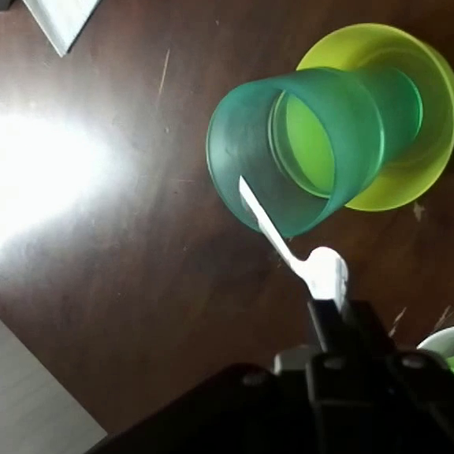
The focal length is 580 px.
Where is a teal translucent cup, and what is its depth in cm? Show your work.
Pixel: (298, 146)
Edges: (220, 196), (397, 70)
Size in the image = √((397 - 220)² + (196 - 70)²) = 217 px
Actual size ≈ 13.7 cm
Depth = focal length · actual size / size in the image = 580 · 13.7 / 217 = 36.6 cm
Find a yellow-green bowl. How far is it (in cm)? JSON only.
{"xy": [364, 44], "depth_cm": 38.1}
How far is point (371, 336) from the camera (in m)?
0.143
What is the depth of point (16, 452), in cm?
158.0
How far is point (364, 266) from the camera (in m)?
0.487
